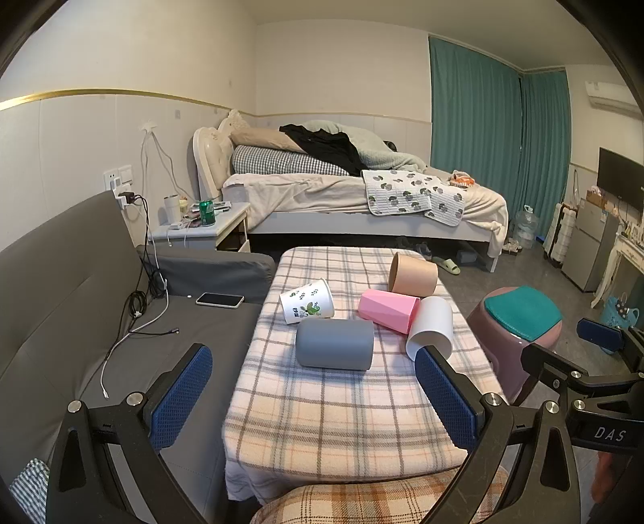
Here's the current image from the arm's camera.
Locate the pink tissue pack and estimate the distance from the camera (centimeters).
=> This image doesn't seem to have a pink tissue pack in it.
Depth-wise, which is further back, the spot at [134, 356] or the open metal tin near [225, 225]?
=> The camera can't see the open metal tin from here.
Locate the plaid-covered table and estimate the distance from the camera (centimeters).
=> [342, 423], 26 cm
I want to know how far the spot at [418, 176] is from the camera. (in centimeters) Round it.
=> That's 145 cm.
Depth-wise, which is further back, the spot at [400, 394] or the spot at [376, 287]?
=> It's the spot at [376, 287].
